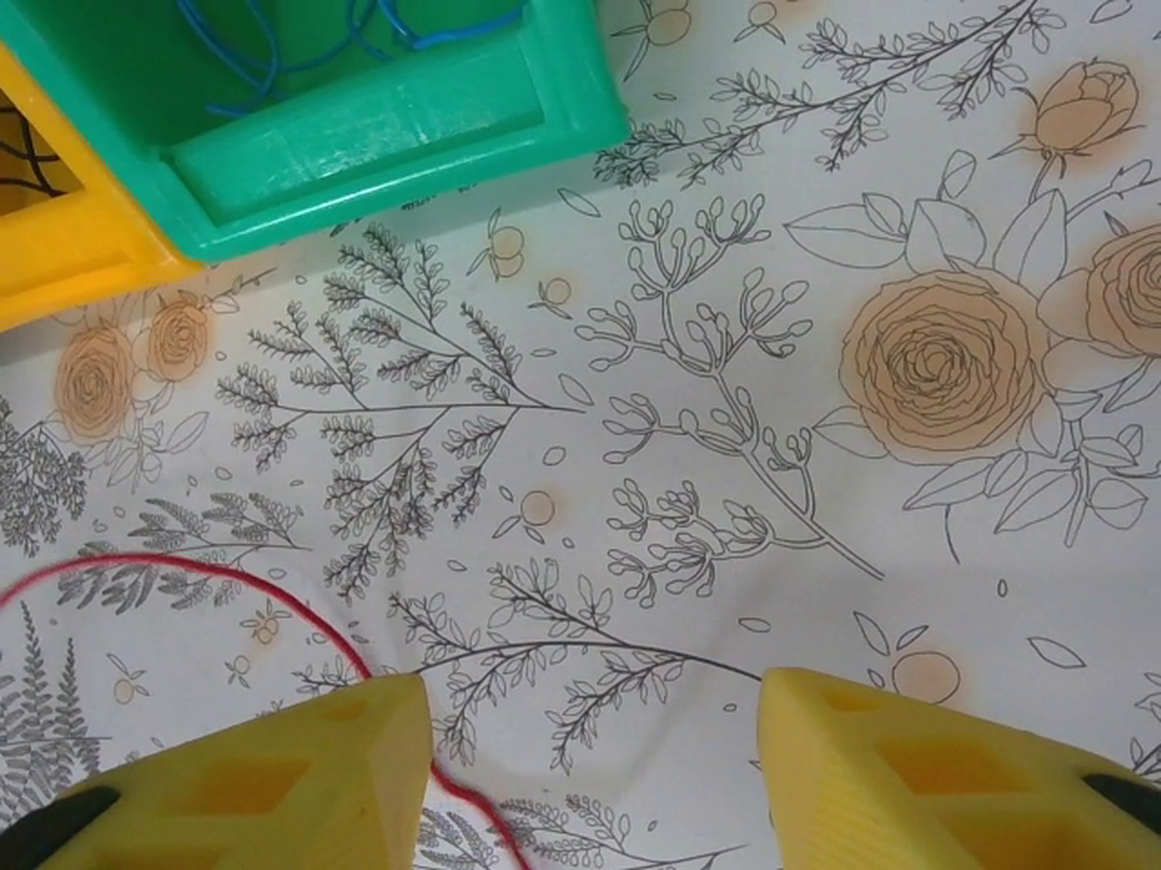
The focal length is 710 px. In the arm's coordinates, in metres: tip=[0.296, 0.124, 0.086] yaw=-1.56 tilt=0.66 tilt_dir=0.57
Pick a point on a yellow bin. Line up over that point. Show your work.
Yellow bin: pixel (78, 243)
Where the gripper would land: (713, 621)
Gap right in the picture ≈ -0.156 m
Gap up in the picture ≈ 0.098 m
Picture right, in the arm's axes = (cos(yaw), sin(yaw)) = (cos(-1.56), sin(-1.56)) = (0.011, -1.000)
Picture up, in the arm's axes = (-sin(yaw), cos(yaw)) = (1.000, 0.011)
Move = gap right · picture right + gap up · picture up = -0.156 · (0.011, -1.000) + 0.098 · (1.000, 0.011) = (0.096, 0.157) m
Goal = tip + move = (0.296, 0.124) + (0.096, 0.157) = (0.392, 0.281) m
Length of the move = √(0.096² + 0.157²) = 0.184 m
Lined up before the move (within 0.02 m)? 0.184 ≥ 0.02, so no
